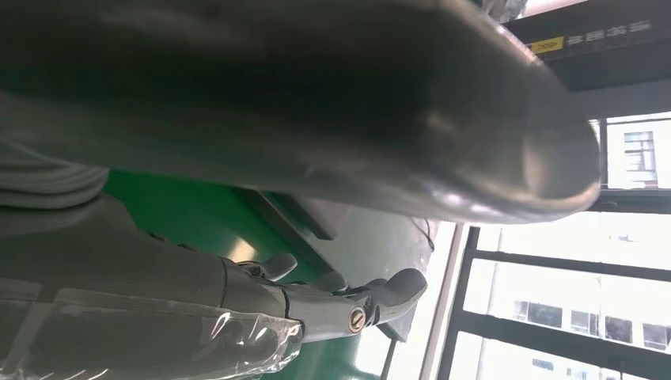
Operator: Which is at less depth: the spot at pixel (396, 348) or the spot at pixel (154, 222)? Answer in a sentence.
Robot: Between the spot at pixel (396, 348) and the spot at pixel (154, 222), the lens is nearest to the spot at pixel (154, 222).
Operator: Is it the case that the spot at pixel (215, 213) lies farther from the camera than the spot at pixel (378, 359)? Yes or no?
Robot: No.
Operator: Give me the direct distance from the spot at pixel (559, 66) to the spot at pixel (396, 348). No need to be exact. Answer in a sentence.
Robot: The 3D distance between the spot at pixel (559, 66) and the spot at pixel (396, 348) comes to 439 mm.
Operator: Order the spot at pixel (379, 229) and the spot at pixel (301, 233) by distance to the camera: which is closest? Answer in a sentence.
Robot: Checking the spot at pixel (379, 229) against the spot at pixel (301, 233), the one with less depth is the spot at pixel (301, 233).
